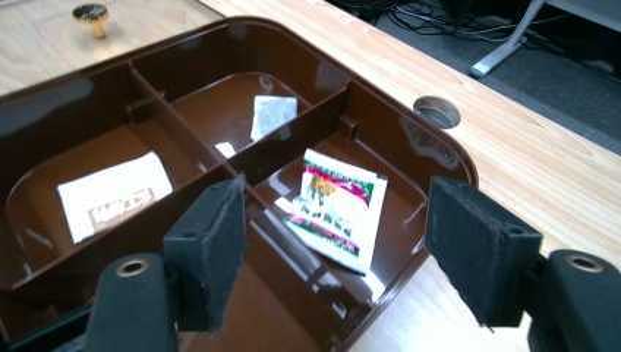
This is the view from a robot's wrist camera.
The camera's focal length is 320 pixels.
Would the colourful packet make it through a 3.9 in-wide passage? Yep.
